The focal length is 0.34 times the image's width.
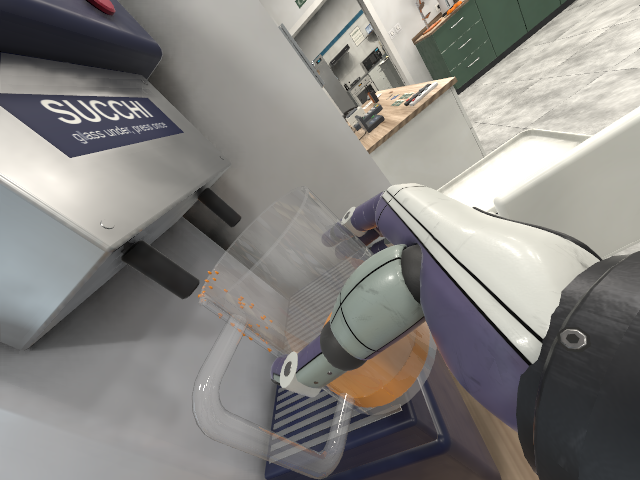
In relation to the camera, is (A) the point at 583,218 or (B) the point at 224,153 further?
(A) the point at 583,218

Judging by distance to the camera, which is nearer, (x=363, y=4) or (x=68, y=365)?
(x=68, y=365)

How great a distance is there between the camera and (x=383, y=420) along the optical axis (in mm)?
185

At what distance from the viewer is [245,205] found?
36.8 centimetres

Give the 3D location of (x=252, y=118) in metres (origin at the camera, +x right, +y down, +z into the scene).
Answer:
(-0.087, -0.157, 0.309)

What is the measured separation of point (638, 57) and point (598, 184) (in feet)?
7.84

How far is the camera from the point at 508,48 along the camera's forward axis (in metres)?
3.21

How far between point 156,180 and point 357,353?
0.18 m

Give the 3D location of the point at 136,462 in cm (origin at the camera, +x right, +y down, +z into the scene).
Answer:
(-14.1, 17.1, 18.5)

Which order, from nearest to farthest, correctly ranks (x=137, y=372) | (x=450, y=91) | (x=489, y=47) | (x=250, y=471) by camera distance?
1. (x=137, y=372)
2. (x=250, y=471)
3. (x=450, y=91)
4. (x=489, y=47)

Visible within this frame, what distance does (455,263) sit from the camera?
6.3 centimetres

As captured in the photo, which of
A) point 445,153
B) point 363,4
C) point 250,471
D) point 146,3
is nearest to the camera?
point 250,471

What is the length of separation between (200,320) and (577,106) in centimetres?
273.1

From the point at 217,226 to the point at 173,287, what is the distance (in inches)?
9.00

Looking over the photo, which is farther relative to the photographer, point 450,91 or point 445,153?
point 445,153

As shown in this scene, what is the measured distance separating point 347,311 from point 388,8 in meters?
4.79

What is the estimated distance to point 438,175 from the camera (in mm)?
1455

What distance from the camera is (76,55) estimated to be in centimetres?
17.6

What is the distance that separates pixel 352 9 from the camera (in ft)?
20.46

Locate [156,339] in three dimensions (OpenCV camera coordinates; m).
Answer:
(-0.153, 0.093, 0.224)

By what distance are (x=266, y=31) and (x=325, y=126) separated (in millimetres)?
117

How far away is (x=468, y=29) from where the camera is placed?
120.35 inches

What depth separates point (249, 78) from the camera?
0.944 feet
